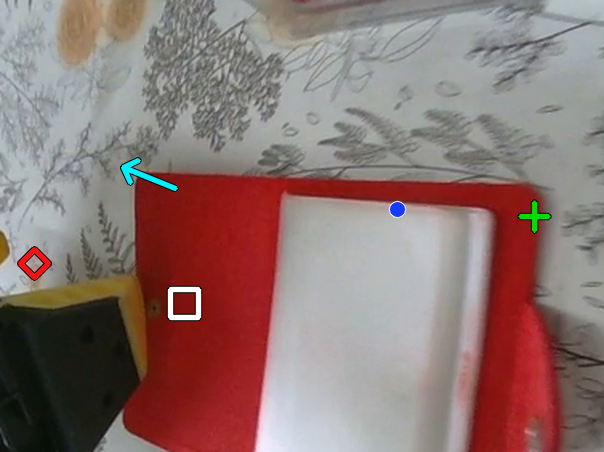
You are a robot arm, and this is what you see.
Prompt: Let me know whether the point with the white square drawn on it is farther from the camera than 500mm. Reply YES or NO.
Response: NO

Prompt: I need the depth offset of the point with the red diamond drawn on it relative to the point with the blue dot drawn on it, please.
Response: about 153mm

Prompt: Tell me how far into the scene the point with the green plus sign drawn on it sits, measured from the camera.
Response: about 159mm

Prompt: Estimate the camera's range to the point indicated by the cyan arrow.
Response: about 279mm

